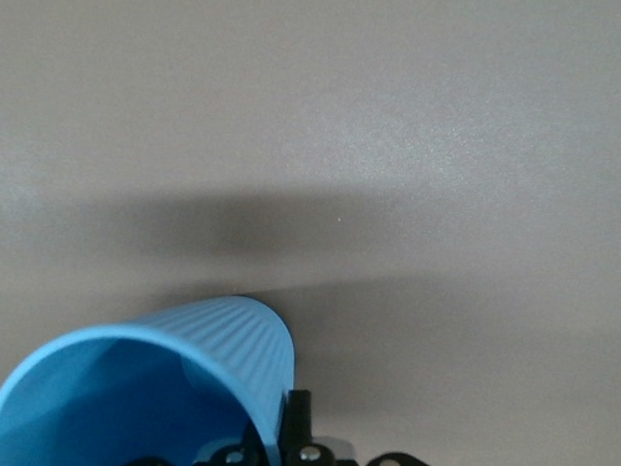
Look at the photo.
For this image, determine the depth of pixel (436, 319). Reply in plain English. Close to 221 mm.
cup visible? yes
